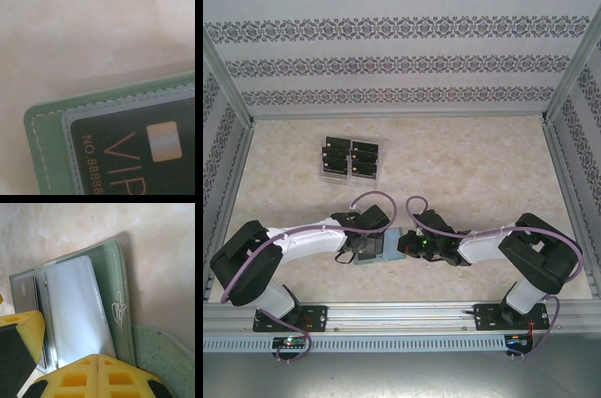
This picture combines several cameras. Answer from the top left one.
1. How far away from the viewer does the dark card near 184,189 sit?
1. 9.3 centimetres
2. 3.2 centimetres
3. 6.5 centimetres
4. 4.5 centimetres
1. 9.3 centimetres
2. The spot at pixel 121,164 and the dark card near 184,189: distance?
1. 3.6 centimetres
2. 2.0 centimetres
2. 2.0 centimetres
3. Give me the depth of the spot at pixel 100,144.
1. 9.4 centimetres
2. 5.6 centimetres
1. 9.4 centimetres
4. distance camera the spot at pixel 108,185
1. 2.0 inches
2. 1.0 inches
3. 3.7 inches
3. 3.7 inches
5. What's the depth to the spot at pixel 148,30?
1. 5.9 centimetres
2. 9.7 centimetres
2. 9.7 centimetres
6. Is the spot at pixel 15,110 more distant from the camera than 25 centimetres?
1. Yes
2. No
2. No
